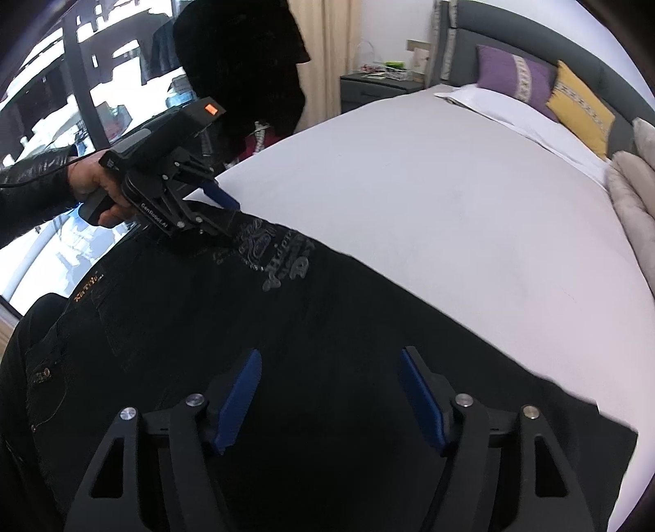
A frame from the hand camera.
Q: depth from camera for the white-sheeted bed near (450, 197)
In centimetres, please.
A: 34 centimetres
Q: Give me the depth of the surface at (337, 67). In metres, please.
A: 1.13 metres
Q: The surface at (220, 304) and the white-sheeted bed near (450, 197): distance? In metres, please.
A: 0.35 metres
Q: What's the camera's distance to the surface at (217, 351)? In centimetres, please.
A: 19 centimetres
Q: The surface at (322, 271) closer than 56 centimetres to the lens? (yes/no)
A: yes
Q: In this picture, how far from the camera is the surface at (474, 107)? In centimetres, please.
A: 70 centimetres
